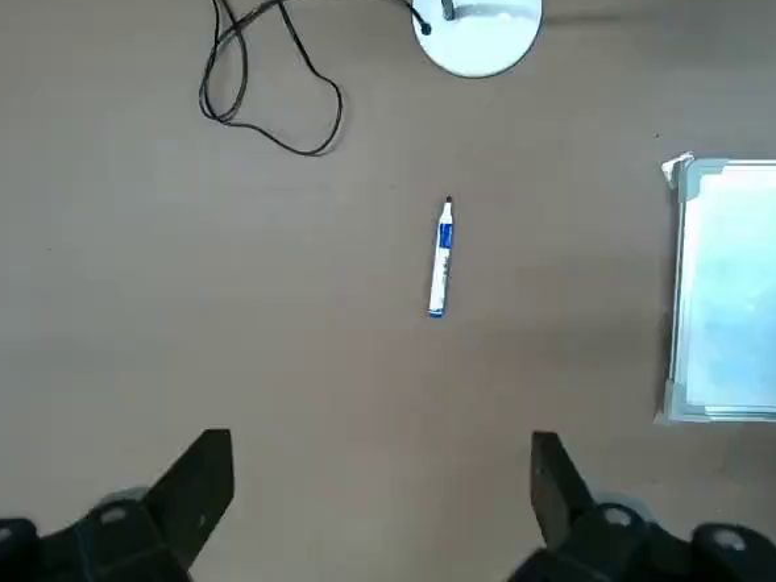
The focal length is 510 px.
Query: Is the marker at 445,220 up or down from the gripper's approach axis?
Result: up
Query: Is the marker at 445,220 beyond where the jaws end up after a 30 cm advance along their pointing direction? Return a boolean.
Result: true
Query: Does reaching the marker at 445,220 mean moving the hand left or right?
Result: right
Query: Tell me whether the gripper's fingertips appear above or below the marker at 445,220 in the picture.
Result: below
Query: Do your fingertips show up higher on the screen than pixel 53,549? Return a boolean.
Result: true
